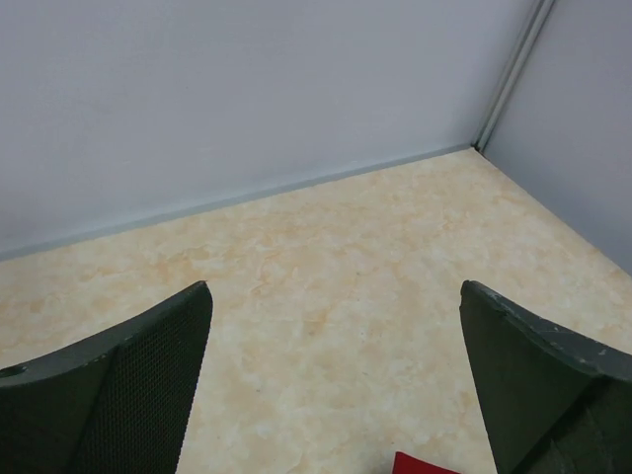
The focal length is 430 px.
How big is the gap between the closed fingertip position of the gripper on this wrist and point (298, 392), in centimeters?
37.7

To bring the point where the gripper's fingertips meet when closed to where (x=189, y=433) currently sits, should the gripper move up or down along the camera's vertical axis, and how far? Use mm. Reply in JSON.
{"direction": "down", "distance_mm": 183}

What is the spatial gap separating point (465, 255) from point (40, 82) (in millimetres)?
619

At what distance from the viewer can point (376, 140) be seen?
811 millimetres

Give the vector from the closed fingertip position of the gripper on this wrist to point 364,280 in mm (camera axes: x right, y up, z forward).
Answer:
(65, -45, 471)

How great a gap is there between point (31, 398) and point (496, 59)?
36.98 inches

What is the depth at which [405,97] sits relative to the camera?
771mm

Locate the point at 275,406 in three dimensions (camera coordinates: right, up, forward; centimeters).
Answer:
(-4.5, -18.8, 47.5)

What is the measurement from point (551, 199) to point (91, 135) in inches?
33.06

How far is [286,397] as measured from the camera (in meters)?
0.484

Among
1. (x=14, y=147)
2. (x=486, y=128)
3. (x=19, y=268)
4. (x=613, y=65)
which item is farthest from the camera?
(x=486, y=128)

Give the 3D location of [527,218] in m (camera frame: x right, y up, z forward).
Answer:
(0.397, 0.034, 0.779)

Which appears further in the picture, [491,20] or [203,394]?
[491,20]

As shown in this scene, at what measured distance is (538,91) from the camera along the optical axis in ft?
2.721

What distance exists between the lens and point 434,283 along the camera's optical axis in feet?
2.077

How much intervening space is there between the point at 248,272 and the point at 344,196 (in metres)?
0.239

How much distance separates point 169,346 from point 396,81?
2.343 ft

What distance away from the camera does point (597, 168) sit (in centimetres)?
76.8

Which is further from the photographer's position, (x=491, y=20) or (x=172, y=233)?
(x=491, y=20)

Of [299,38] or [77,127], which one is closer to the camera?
[77,127]

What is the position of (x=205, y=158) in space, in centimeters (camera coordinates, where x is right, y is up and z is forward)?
(-16.5, 11.8, 65.1)

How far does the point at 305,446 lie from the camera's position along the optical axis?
448mm

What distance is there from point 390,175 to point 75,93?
528 mm

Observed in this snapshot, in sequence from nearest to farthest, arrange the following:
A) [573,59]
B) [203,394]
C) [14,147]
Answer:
[203,394], [14,147], [573,59]

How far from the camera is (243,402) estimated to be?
0.475 meters

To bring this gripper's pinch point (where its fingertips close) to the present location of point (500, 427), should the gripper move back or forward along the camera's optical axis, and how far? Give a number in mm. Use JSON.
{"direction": "back", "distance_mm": 38}

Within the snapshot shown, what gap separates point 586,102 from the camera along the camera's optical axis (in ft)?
2.484
